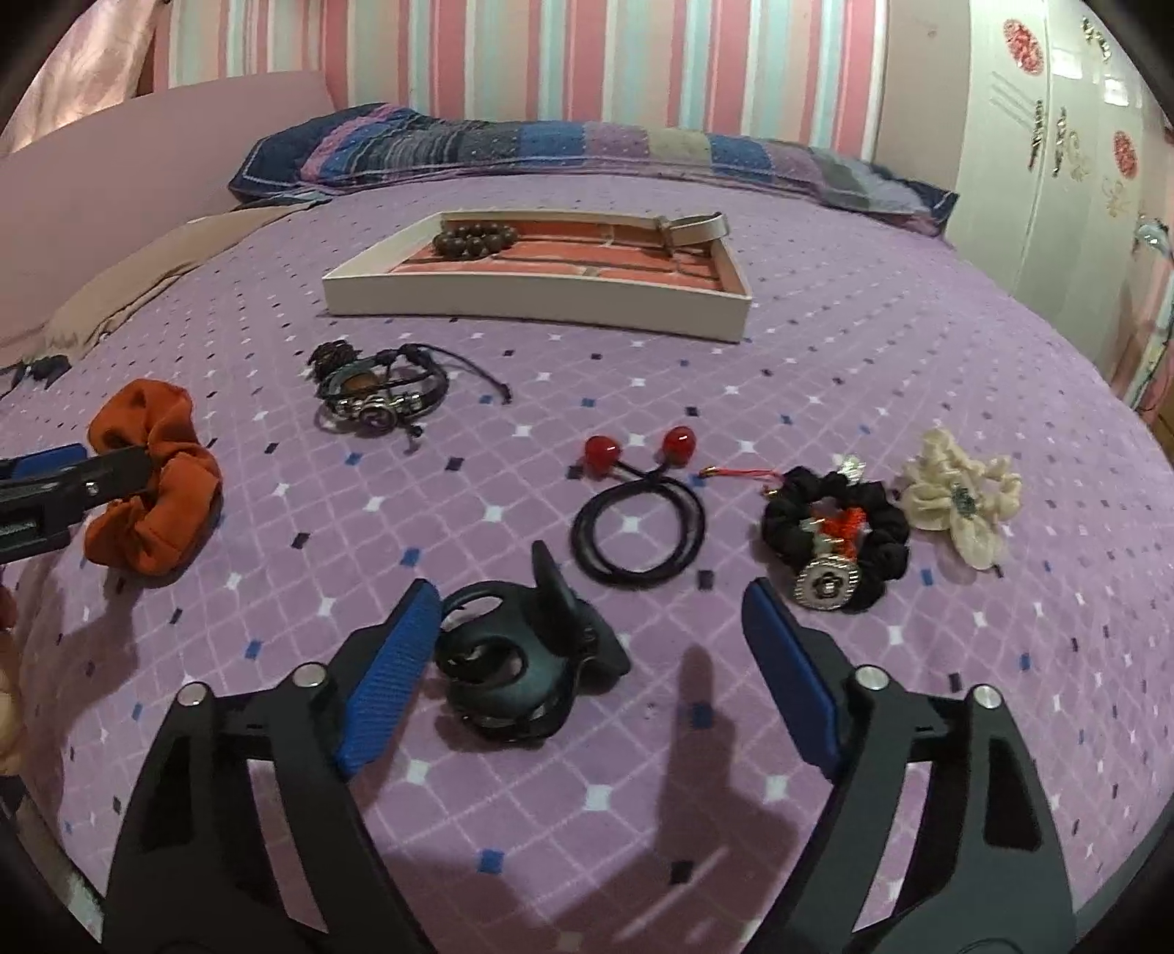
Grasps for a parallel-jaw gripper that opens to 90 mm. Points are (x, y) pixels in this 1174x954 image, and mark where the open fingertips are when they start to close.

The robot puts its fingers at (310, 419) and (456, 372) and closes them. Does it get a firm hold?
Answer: Yes

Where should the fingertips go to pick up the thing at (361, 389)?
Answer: [[307, 421], [462, 373]]

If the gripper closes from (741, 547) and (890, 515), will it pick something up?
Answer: Yes

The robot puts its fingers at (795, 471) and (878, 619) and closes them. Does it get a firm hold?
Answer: Yes

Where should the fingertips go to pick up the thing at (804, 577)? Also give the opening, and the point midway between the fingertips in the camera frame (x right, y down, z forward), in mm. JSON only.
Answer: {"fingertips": [[750, 483], [916, 597]], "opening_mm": 88, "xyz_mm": [100, 29, 161]}

